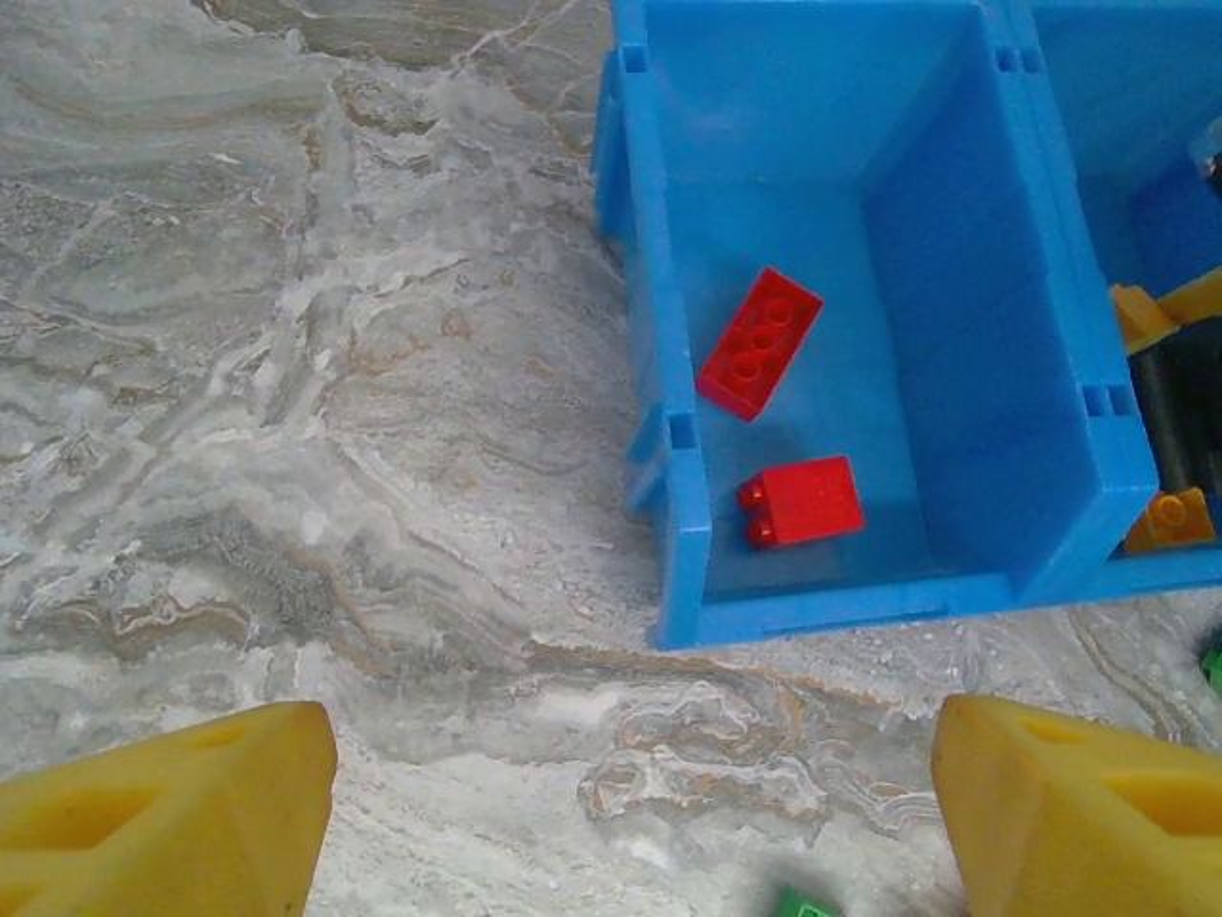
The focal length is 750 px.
Moving the blue tray located at (957,170) which way, left or right, would make it more off-centre in the picture?
right
Reading the photo left to right like a line of English text, do you come to the blue tray located at (957,170) before or after the photo's centre?
after
